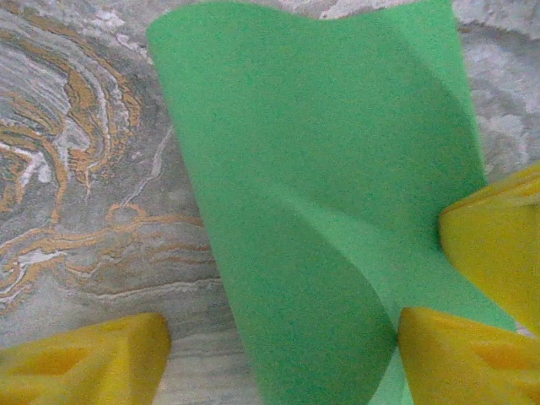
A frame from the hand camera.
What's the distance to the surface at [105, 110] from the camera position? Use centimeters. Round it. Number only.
9
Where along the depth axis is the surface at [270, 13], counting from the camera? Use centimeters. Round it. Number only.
9
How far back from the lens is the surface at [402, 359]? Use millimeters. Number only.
91
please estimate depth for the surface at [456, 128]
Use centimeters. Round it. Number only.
10
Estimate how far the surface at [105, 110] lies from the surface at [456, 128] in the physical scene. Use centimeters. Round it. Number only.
10
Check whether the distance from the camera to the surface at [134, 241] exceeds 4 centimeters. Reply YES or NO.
YES
